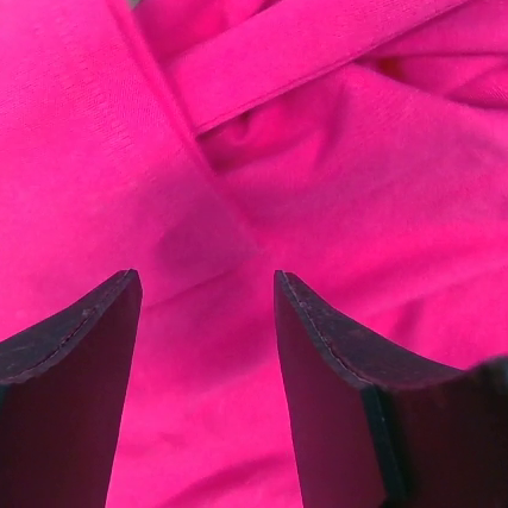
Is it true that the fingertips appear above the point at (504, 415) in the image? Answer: Yes.
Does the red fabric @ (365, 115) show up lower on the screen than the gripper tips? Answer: No.
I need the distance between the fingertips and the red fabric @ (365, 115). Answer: 7.8 cm.
